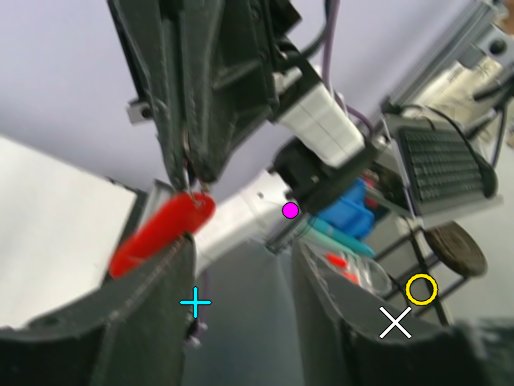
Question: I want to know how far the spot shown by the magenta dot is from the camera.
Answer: 53.8 centimeters

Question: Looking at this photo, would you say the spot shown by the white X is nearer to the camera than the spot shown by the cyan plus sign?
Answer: yes

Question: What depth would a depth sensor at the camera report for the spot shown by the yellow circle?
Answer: 260.9 centimeters

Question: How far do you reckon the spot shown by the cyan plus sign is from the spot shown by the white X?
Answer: 66.8 centimeters

